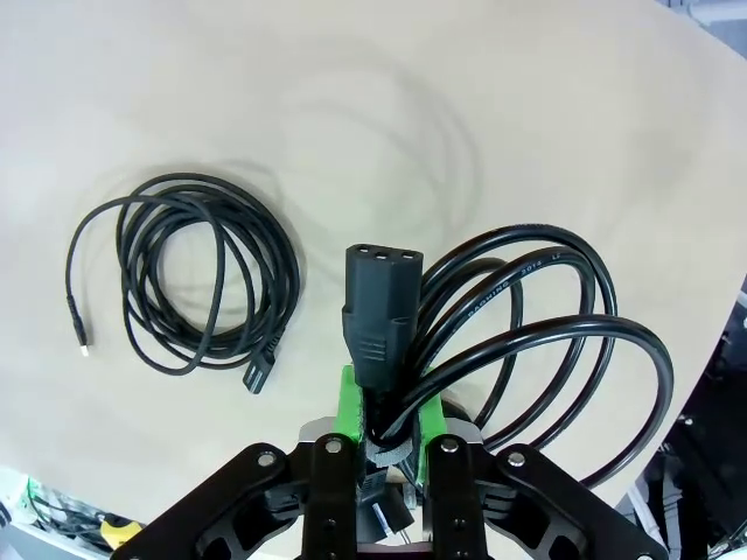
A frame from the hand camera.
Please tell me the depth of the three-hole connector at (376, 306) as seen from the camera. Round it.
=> about 0.12 m
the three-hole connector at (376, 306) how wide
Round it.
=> about 0.02 m
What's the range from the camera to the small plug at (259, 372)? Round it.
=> about 0.29 m
